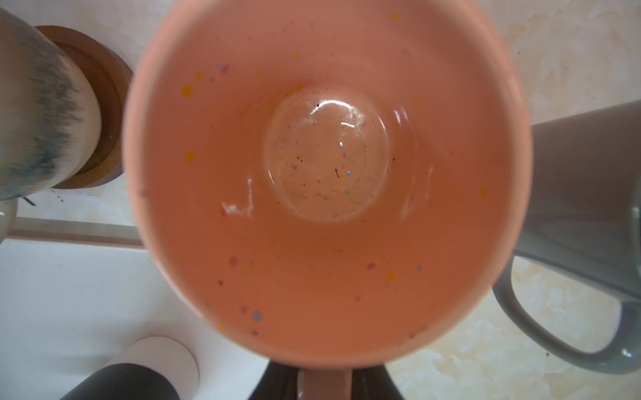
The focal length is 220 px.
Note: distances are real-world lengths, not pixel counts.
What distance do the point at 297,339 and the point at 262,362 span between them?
0.17m

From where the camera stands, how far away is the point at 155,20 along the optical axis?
173 millimetres

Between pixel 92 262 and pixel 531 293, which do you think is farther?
pixel 531 293

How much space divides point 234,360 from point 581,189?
24.5cm

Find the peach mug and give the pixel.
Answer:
(326, 173)

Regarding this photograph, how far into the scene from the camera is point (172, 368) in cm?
16.7

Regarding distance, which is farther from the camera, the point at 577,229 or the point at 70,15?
the point at 70,15

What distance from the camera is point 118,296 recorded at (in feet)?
0.60

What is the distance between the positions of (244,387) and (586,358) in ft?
0.74

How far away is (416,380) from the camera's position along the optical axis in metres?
0.20

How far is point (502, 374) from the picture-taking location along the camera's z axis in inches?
8.09

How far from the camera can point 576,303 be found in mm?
203

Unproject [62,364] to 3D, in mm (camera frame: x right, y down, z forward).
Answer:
(-216, 134, 186)

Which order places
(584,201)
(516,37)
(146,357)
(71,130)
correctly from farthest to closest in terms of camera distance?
1. (516,37)
2. (146,357)
3. (71,130)
4. (584,201)

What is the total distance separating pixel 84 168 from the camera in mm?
166

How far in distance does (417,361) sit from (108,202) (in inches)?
11.46

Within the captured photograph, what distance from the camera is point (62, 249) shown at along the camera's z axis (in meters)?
0.18

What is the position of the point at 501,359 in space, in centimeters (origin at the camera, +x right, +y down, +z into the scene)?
(16.2, 14.4, 20.4)
